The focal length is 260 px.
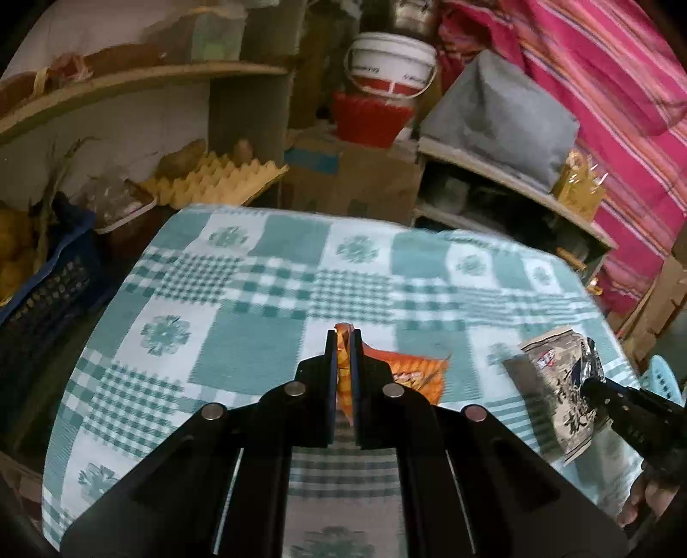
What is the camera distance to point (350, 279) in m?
0.280

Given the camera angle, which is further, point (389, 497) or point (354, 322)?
point (354, 322)

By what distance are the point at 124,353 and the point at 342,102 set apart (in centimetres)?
69.0

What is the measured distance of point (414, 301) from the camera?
0.884 ft

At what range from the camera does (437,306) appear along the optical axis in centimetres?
26.8

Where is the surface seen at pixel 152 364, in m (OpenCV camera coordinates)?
(-0.153, 0.073, 0.163)

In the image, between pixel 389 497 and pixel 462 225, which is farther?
pixel 462 225

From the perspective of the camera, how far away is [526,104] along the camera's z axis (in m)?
0.523

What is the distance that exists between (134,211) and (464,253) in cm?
50.1

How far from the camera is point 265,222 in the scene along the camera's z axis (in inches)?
12.80

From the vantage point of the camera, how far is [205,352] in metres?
0.185

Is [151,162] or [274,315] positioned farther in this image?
[151,162]

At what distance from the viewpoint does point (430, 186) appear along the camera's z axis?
0.796 metres

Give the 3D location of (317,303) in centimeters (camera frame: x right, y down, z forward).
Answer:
(-2.4, 2.7, 24.7)

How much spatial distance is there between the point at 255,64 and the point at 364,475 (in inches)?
24.75

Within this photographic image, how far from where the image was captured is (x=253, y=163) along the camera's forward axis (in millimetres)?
624

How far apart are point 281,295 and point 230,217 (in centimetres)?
15.3

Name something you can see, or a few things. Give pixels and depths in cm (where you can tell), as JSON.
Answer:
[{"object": "green checked tablecloth", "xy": [241, 344], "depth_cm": 19.9}, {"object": "white bucket", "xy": [389, 60], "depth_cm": 62.5}, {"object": "dark crate", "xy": [43, 279]}, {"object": "cardboard box", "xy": [352, 176], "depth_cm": 62.9}, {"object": "red tub", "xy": [369, 116], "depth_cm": 59.2}, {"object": "orange snack wrapper", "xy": [408, 377]}]
